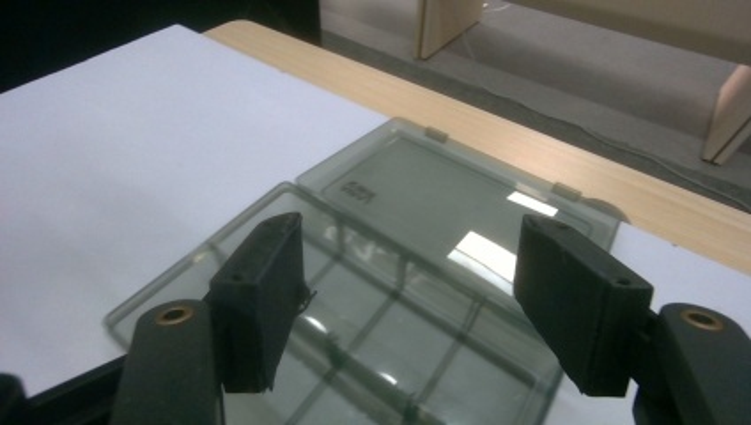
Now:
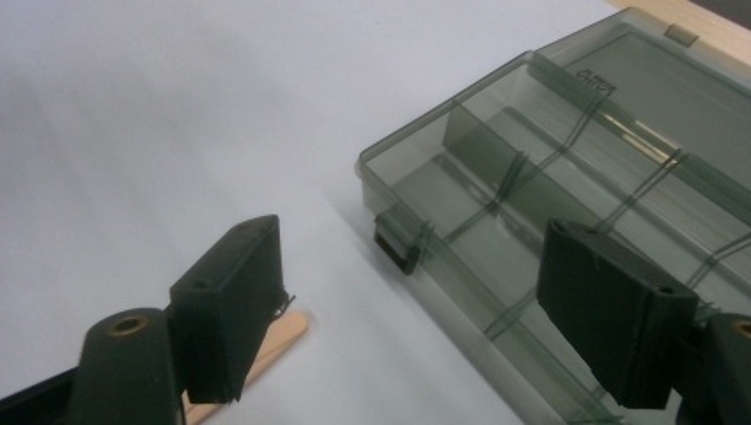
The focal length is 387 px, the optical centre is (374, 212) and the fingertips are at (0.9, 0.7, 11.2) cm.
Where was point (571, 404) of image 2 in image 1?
out of view
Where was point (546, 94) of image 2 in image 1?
[312, 213]
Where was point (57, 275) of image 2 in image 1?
out of view
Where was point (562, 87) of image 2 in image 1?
[323, 206]
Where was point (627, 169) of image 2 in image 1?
[385, 270]
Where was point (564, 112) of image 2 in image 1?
[330, 225]
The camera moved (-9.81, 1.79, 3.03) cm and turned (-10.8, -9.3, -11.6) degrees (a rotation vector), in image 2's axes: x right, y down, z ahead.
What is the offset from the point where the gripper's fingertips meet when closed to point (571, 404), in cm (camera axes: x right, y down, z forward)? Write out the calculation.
Match in image 1: out of view, so can't triangulate
Estimated depth ≈ 14.3 cm
Right of the camera = (x − centre x) × depth ÷ focal length = (571 − 374) × 14.3 ÷ 387 = 7.3 cm
Down from the camera = (y − centre y) × depth ÷ focal length = (404 − 212) × 14.3 ÷ 387 = 7.1 cm
From the fingertips = (right, down, depth) − fingertips = (7.3, 7.1, 14.3) − (0.9, 0.7, 11.2) = (6.4, 6.4, 3.1) cm
Between the fingers? no
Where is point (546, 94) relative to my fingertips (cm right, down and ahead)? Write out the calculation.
Match in image 1: (312, 213)
Lens distortion: small
With the camera's turn undone = (312, 213) rotated by (10.8, 9.3, 11.6) degrees = (383, 134)
Disparity in x = 383 − 546 = -163 px
Pixels from centre = 383 − 374 = 9 px
Depth = (focal length × move right − pixels from centre × move ahead) ÷ disparity = (387 × (-9.81) − 9 × 3.03) ÷ (-163) = (-3796.47 − 27.27) ÷ (-163) = -3823.74 ÷ (-163) = 23.5 cm
Right of the camera = (x − centre x) × depth ÷ focal length = (546 − 374) × 23.5 ÷ 387 = 10.4 cm
Down from the camera = (y − centre y) × depth ÷ focal length = (94 − 212) × 23.5 ÷ 387 = -7.2 cm
From the fingertips = (right, down, depth) − fingertips = (10.4, -7.2, 23.5) − (0.9, 0.7, 11.2) = (9.5, -7.9, 12.3) cm
Between the fingers? no
